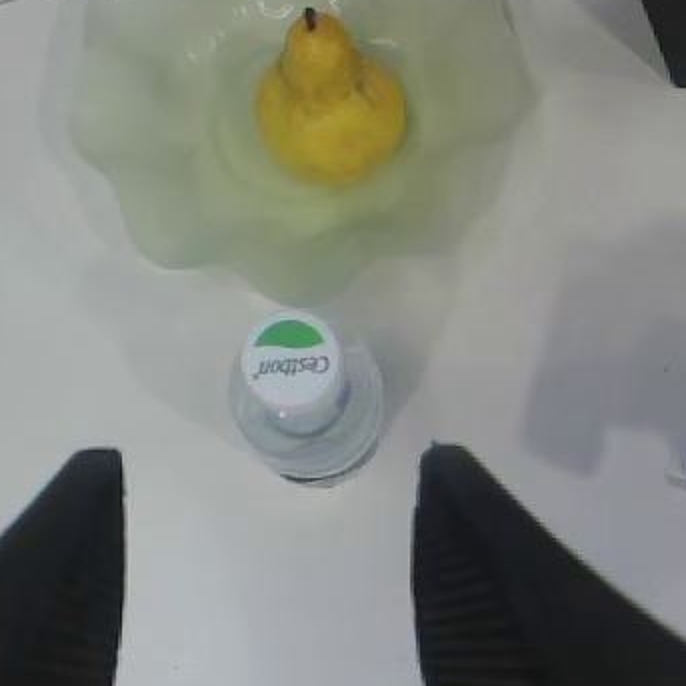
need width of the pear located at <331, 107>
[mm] 66 mm
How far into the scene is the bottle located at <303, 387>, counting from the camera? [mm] 302 mm
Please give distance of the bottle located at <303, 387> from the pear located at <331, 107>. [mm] 182 mm
